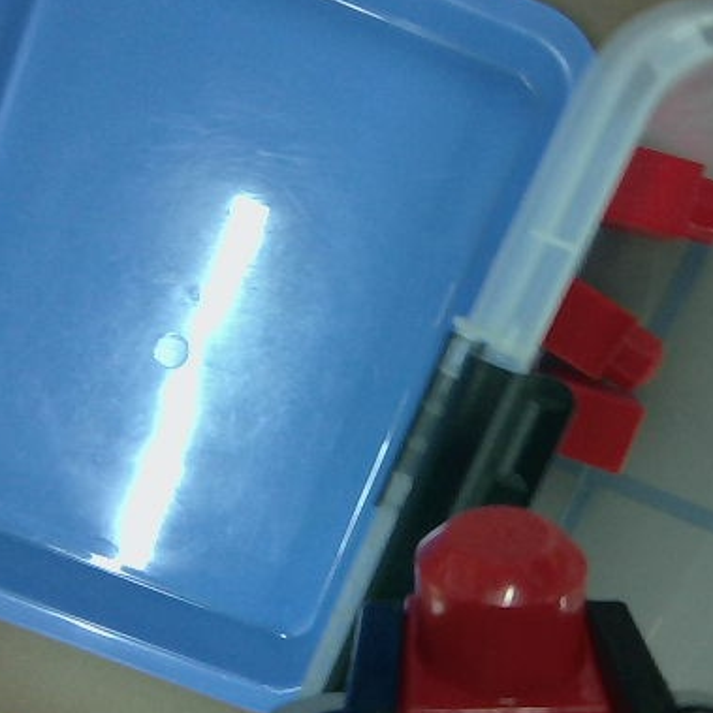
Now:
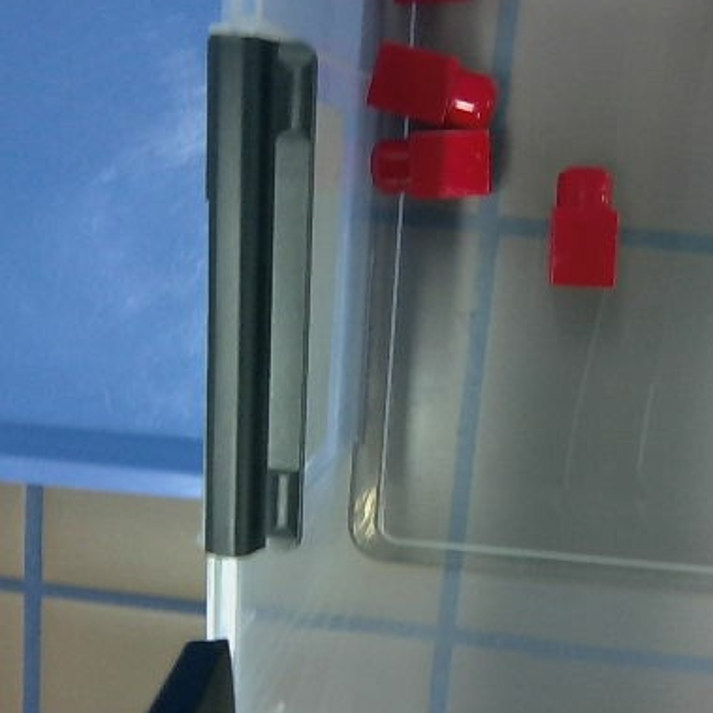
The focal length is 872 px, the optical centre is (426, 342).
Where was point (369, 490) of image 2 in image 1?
hidden
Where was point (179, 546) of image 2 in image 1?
[138, 710]
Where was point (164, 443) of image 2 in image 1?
[160, 600]
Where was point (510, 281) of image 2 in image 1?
[598, 539]
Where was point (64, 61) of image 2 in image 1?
[182, 154]
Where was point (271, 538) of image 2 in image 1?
out of view
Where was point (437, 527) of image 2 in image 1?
out of view
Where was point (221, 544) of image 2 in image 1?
out of view
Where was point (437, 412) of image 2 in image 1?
hidden
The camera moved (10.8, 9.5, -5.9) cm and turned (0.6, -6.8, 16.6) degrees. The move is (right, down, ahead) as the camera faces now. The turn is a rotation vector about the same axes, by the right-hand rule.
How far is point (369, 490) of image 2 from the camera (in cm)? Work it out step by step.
Match in image 1: hidden, so can't triangulate
Depth ≈ 47.8 cm
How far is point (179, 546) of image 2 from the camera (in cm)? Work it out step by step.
Match in image 1: (138, 710)
Lens distortion: small
Corrected for the turn = (138, 710) rotated by (-0.6, 6.8, -16.6) degrees = (361, 763)
Parallax in y = 763 − 546 = 217 px
Pixels from centre = 763 − 342 = 421 px
Depth = (focal length × move down − pixels from centre × move ahead) / parallax = (872 × 9.5 − 421 × (-5.9)) / 217 = (8284 − (-2483.9)) / 217 = 10767.9 / 217 = 49.6 cm
